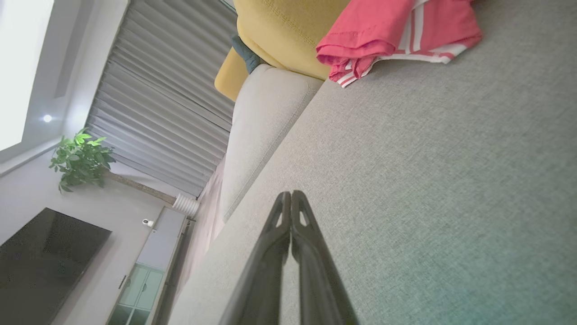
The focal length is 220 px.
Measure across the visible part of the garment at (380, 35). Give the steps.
True size: about 15.0 cm
Endpoints: (316, 51), (474, 13)
Size in pixels = sqrt((474 - 316)^2 + (51 - 13)^2) = 163 px
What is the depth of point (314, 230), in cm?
7.9
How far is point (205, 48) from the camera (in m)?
3.281
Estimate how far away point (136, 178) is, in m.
3.616
